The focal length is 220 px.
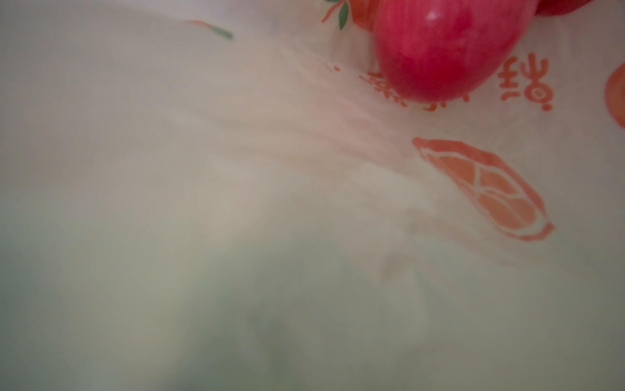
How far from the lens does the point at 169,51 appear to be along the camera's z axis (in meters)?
0.139

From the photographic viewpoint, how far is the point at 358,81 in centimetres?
13.5

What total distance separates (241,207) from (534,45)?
19.6 centimetres

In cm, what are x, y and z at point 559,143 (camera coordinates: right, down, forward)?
(15.2, -3.6, 13.2)

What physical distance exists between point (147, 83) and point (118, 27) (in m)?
0.033

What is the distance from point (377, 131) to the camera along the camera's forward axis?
139 millimetres

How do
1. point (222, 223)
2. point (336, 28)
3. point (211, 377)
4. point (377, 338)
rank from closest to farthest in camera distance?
point (211, 377)
point (377, 338)
point (336, 28)
point (222, 223)

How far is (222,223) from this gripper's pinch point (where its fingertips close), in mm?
94

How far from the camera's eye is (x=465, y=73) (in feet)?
0.301

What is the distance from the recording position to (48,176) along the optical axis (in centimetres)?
16.0

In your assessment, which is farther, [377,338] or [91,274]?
[91,274]

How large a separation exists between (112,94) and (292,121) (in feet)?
0.398

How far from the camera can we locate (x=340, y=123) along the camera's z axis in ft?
0.460

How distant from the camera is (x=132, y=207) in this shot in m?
0.161

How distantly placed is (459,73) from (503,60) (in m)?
0.020

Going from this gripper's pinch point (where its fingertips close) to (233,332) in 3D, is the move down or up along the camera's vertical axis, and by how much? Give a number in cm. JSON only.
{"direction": "down", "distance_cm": 3.9}

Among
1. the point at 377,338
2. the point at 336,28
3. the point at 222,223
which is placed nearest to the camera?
the point at 377,338

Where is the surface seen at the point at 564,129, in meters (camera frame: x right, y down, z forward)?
(0.154, -0.044, 0.131)

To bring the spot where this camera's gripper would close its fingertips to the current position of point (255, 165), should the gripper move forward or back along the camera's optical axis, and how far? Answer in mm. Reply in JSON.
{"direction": "forward", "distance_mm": 54}

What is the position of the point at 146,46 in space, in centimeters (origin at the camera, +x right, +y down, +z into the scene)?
(-10.1, -9.5, 13.9)

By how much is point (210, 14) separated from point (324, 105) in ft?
0.281

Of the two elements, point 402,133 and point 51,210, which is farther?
point 51,210

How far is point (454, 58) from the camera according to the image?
88 mm

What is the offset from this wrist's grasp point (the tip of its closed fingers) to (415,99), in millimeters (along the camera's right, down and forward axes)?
(54, -100, 12)

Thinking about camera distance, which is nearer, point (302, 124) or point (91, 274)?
point (302, 124)

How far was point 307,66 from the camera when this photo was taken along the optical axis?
136 mm

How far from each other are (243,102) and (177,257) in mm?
116
